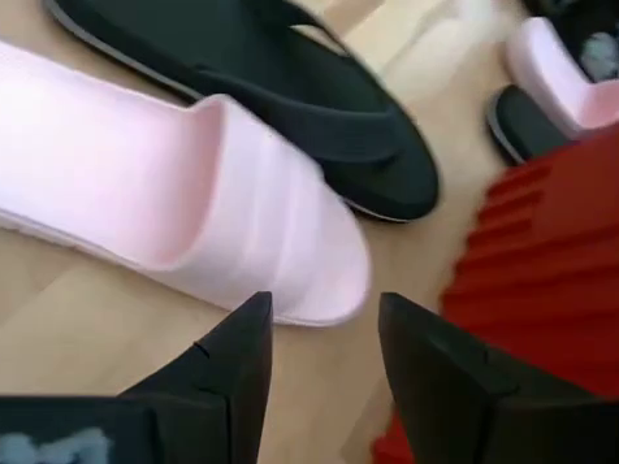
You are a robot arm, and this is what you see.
Input: For the longest reach from an image edge to the pink slide located at 156,183, should the arm enter from the right or left edge?
Output: right
Input: To close the horizontal gap between the pink slide located at 156,183 and the gripper by moving only the pink slide located at 156,183, should it be shifted left or right?
Output: right
